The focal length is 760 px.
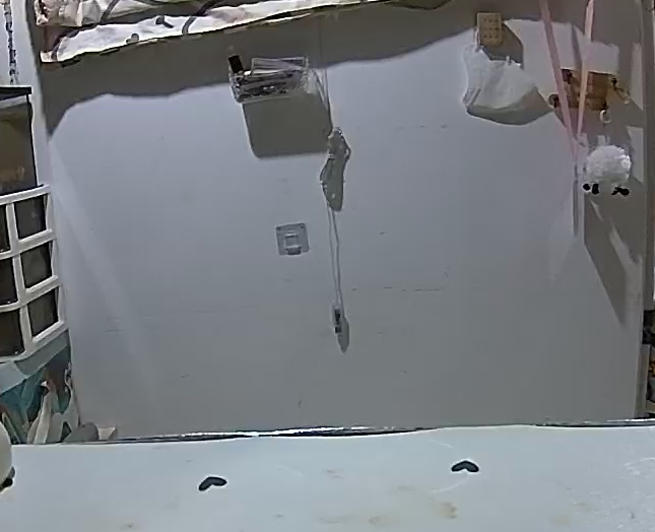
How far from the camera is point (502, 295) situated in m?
1.405

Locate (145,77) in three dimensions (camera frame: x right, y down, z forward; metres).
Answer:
(-0.338, -0.368, 1.380)

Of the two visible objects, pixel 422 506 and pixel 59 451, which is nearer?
pixel 422 506

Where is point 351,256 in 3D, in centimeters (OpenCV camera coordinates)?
(4.5, -1.9, 142.0)

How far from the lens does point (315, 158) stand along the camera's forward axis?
139.2 centimetres

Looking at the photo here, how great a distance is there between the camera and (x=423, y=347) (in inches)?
56.49

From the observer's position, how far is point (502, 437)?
797 mm

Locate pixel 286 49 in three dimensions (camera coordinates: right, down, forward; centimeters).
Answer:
(-7.5, -40.0, 134.4)

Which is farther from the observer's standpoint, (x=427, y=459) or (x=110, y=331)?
(x=110, y=331)

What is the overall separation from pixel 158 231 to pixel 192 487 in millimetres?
790

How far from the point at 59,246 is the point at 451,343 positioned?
79.8cm

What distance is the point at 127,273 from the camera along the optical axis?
1.465 metres

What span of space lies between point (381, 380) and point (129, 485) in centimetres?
76.6

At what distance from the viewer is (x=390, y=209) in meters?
1.397

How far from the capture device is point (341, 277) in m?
1.429

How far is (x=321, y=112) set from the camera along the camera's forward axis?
4.499ft

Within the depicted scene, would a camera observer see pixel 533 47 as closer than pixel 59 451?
No

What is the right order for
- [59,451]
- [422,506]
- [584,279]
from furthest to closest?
[584,279], [59,451], [422,506]

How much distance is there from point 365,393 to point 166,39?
2.549 feet

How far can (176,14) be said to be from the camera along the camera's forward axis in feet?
4.305

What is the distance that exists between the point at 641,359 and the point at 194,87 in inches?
39.73

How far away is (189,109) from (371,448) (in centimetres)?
82.8

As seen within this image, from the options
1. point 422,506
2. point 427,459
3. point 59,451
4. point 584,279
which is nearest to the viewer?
point 422,506
